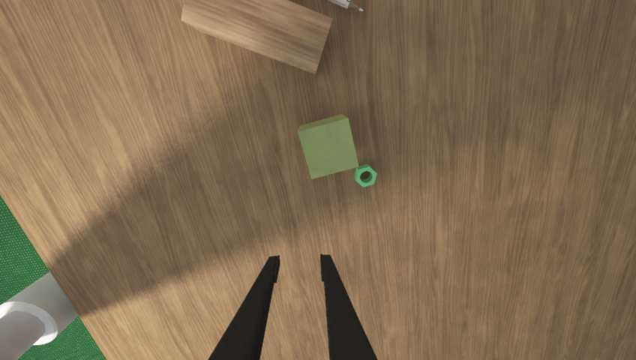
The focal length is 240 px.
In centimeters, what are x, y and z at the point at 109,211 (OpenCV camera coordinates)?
(-29.2, 4.5, 34.3)

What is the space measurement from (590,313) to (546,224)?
23.0 centimetres

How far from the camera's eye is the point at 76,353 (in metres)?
1.64

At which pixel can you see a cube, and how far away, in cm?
(328,145), 26.7 cm

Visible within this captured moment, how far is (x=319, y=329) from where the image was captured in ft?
1.41

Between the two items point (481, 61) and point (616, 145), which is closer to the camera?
point (481, 61)

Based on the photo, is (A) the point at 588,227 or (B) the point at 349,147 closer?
(B) the point at 349,147

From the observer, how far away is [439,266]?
0.39 m

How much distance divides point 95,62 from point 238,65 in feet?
0.53

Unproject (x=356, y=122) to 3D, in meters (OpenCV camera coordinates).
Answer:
(0.050, -0.074, 0.314)

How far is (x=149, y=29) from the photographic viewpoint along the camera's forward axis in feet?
0.90

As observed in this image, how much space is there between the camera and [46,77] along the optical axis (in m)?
0.28

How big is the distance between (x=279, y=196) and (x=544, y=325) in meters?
0.53

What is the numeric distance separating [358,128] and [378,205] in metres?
0.12

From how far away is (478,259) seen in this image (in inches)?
15.39

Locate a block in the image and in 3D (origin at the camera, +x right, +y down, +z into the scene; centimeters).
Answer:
[264, 28], at (-5.3, -14.9, 24.1)

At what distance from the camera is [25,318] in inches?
14.36

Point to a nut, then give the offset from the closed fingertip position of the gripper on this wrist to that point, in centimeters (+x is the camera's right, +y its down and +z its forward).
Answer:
(367, 181), offset (8.0, -5.8, 14.9)

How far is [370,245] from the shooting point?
1.232 feet

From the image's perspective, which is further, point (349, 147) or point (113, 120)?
point (113, 120)
